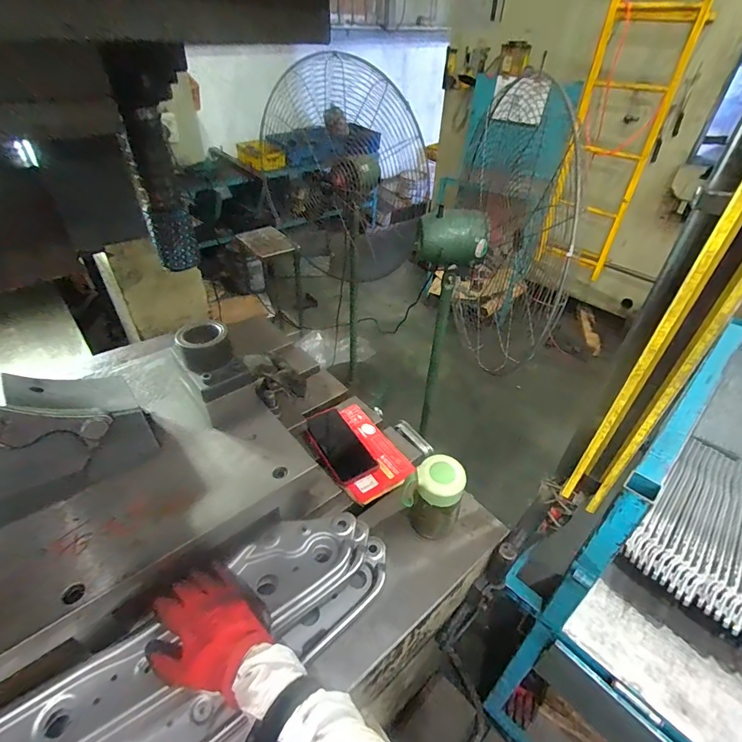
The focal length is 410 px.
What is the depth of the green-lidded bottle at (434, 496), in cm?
60.1
